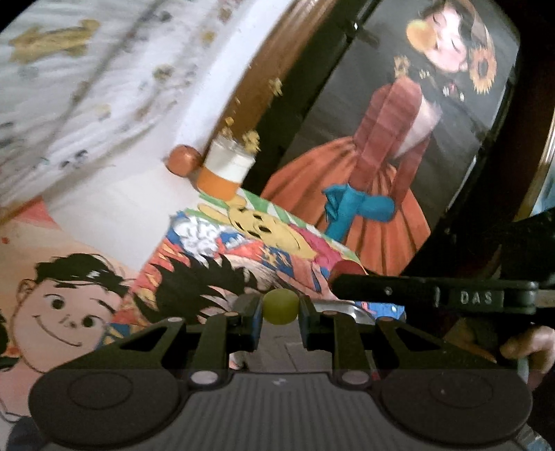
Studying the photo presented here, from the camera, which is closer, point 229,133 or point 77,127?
point 77,127

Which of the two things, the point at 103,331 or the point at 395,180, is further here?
the point at 395,180

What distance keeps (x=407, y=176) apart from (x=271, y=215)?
525 millimetres

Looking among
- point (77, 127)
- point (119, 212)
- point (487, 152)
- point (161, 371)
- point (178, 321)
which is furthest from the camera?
point (487, 152)

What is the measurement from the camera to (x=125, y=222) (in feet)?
0.821

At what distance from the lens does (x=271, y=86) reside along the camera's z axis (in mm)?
304

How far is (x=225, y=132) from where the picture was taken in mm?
442

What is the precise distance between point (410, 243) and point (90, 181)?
94.0cm

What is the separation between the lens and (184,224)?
30.1 cm

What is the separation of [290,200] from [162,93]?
0.559 m

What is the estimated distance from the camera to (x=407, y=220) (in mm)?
820

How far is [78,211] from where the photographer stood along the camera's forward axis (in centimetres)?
20.9

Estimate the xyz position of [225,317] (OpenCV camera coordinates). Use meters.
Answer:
(-0.022, 0.031, 0.099)

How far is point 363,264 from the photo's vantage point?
0.888 m

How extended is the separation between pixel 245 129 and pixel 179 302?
1.336ft

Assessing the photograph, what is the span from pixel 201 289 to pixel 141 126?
21.7 cm

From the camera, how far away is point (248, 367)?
172 mm

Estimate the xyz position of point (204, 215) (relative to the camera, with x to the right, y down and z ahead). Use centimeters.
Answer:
(-11.3, -3.7, 37.5)

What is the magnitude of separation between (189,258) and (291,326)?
0.129m

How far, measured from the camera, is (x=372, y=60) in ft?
1.999

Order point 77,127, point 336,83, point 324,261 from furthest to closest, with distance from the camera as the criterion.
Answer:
point 336,83
point 324,261
point 77,127

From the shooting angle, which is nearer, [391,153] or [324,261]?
[324,261]

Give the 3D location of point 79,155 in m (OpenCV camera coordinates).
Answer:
(-0.188, -0.079, 0.178)
